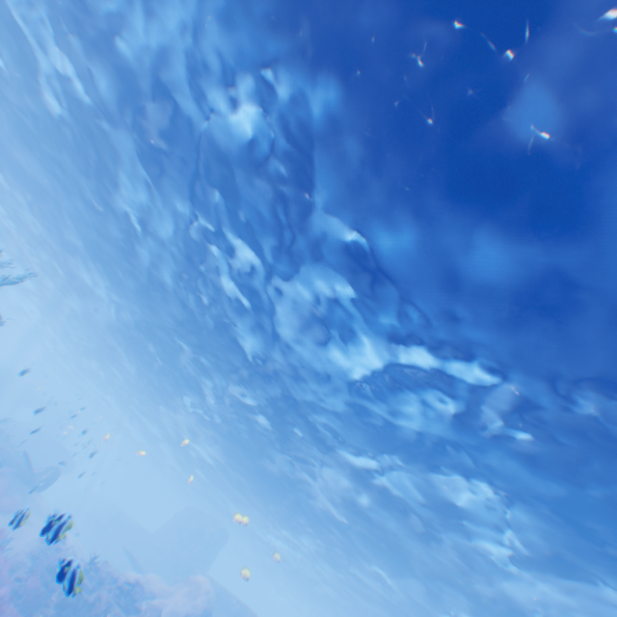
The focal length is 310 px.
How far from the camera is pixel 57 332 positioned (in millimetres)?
38719

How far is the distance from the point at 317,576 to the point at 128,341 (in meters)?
30.6

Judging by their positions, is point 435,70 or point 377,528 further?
point 377,528

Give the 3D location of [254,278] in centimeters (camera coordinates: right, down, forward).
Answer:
(-224, -127, 1291)

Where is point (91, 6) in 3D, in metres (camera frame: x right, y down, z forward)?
(-7.20, -10.00, 10.21)

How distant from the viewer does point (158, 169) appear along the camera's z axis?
496 inches

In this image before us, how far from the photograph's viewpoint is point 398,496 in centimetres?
1575

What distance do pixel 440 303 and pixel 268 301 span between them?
6.96 metres

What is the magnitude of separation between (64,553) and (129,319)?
14176 millimetres

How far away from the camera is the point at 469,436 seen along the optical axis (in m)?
11.1

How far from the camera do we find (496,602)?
1596cm

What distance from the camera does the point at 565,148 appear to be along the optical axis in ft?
19.6

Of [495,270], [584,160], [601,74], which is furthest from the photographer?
[495,270]

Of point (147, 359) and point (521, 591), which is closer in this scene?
point (521, 591)

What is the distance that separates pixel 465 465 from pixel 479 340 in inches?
238

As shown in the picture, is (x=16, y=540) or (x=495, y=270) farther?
(x=16, y=540)

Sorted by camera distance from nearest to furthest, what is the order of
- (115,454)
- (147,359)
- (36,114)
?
(36,114), (147,359), (115,454)

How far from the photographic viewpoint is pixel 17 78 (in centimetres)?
1464

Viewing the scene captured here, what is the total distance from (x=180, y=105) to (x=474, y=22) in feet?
29.0

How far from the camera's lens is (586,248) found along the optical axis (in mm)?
6574

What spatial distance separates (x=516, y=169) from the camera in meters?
6.52

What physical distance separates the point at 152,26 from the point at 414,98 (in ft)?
27.8

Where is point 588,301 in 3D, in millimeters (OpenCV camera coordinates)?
(6397, -165, 7047)
